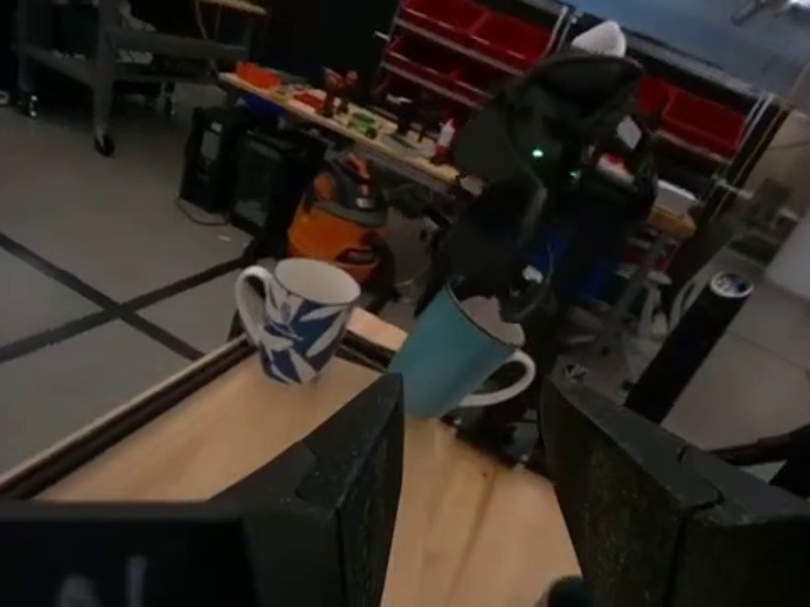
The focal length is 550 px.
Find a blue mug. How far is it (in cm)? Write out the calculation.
Location: (296, 322)
Endpoints: (265, 369), (309, 260)
Apparent span = sqrt((309 - 265)^2 + (369 - 260)^2) = 118 px
Actual span: about 11.6 cm
Depth = focal length * actual span / apparent span = 550 * 11.6 / 118 = 54.1 cm
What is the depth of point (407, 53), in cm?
429.0
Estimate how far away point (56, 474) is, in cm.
51.2
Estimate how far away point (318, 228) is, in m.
2.709
